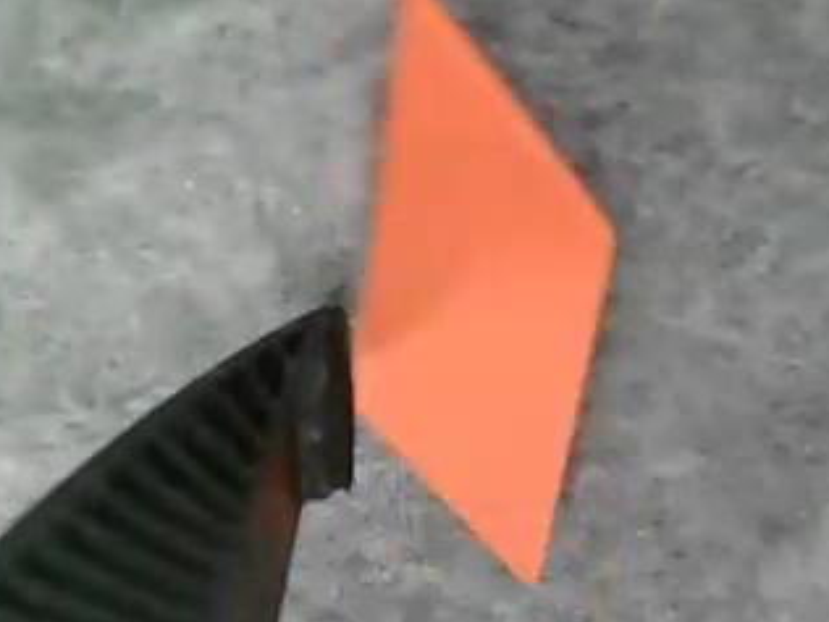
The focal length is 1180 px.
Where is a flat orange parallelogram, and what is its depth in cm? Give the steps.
Pixel: (484, 311)
Edges: (369, 265), (603, 297)
Apparent span = sqrt((603 - 369)**2 + (297 - 265)**2) = 236 px
Real span ~ 2.7 cm
Depth = focal length * real span / apparent span = 1180 * 2.7 / 236 = 13.5 cm
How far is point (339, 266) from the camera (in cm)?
13.7
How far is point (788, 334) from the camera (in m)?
0.142
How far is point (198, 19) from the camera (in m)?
0.127
